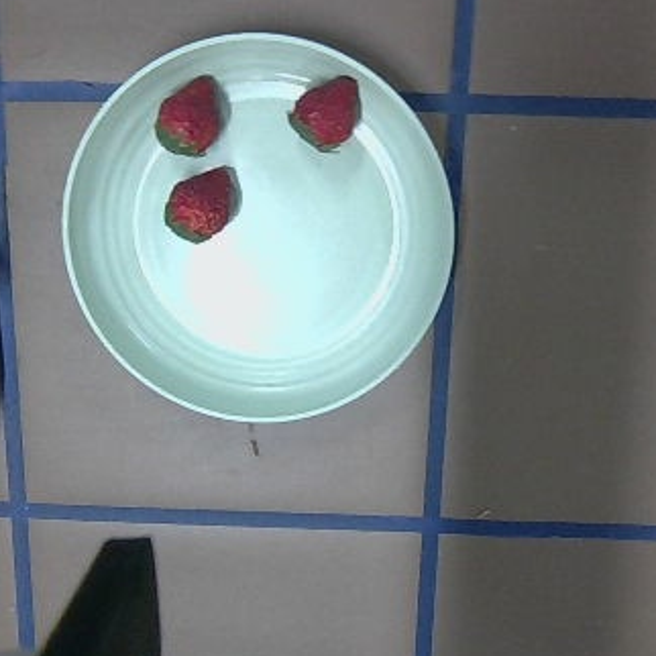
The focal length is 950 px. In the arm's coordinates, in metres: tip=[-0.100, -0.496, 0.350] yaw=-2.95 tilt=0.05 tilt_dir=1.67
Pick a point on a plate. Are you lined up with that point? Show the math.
Plate: pixel (298, 306)
Going straight down, the gripper lands at: (412, 234)
Gap right in the image ~ -0.061 m
Gap up in the image ~ -0.039 m
Image right, in the arm's axes = (cos(yaw), sin(yaw)) = (cos(-2.95), sin(-2.95)) = (-0.982, -0.190)
Image up, in the arm's axes = (-sin(yaw), cos(yaw)) = (0.190, -0.982)
Move = gap right * image right + gap up * image up = -0.061 * (-0.982, -0.190) + (-0.039) * (0.190, -0.982) = (0.052, 0.050) m
New position = tip + move = (-0.100, -0.496) + (0.052, 0.050) = (-0.048, -0.446) m
Distance to move = sqrt(0.052**2 + 0.050**2) = 0.072 m
Lined up (within 0.02 m)? 0.072 >= 0.02, so no
